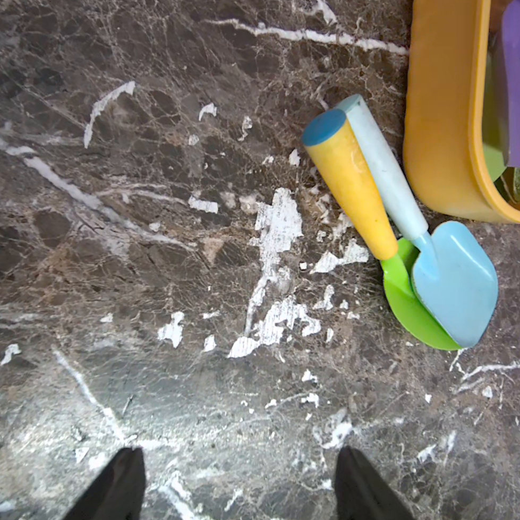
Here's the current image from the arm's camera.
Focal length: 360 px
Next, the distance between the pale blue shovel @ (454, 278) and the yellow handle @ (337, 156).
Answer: I get 153 mm.
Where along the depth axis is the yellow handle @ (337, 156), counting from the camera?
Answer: Around 188 mm.
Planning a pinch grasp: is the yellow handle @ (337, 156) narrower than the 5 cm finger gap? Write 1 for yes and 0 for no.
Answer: 1
